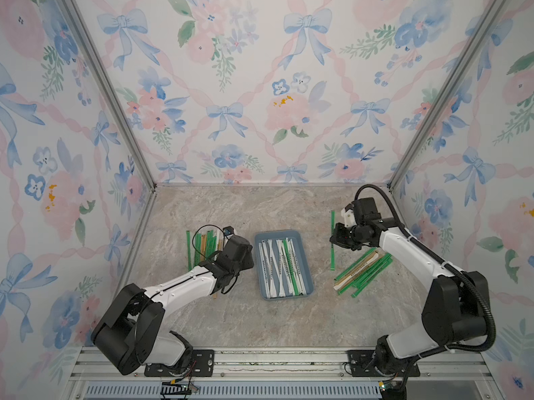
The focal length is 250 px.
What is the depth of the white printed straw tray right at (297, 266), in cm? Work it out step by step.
Edges: (291, 240), (303, 293)
Real size ~ 21.7 cm
Apparent size = sqrt((303 - 291)**2 + (293 - 240)**2) = 54 px
Depth = focal length * real size / apparent size = 250 * 21.7 / 54 = 100.5 cm
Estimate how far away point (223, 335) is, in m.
0.813
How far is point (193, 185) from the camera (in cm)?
126.1
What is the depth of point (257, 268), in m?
0.958
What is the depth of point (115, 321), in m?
0.445
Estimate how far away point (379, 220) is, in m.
0.657
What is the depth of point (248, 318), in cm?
84.7
